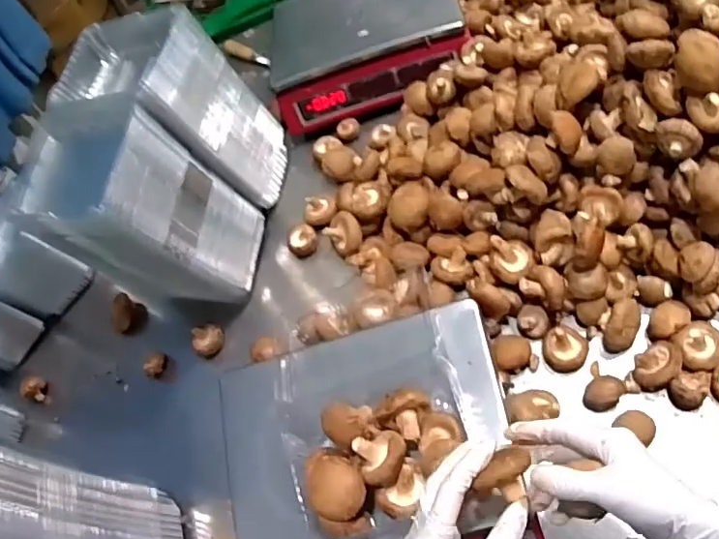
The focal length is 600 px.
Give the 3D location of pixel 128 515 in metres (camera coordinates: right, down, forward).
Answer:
(-0.277, 0.269, 0.605)

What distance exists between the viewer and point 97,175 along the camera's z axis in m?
0.587

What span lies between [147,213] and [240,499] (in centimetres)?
30.0

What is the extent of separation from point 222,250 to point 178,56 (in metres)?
0.241

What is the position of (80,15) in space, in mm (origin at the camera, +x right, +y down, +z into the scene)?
(-905, -785, 1594)

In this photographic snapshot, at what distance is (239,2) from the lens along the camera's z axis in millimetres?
1603

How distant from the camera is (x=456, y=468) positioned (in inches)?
14.50

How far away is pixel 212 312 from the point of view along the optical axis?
841 mm

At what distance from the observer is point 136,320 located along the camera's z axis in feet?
2.868

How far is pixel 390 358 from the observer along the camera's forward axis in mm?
548

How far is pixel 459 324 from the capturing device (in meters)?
0.562

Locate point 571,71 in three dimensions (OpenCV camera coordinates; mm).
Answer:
(217, -216, 583)

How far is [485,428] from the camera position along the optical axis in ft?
1.678

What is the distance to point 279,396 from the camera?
1.827ft
